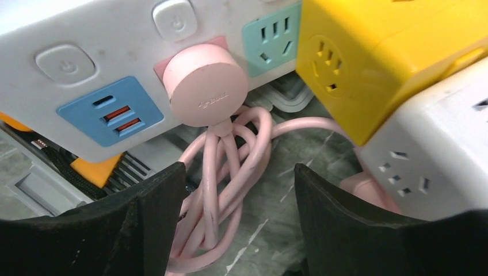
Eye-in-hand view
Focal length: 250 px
Query: Would the gripper have to move left or right to meet the white power strip at (424,154)?
Result: Right.
Query: What's the depth of the white power strip at (424,154) in this frame, in metres?
Result: Approximately 0.082 meters.
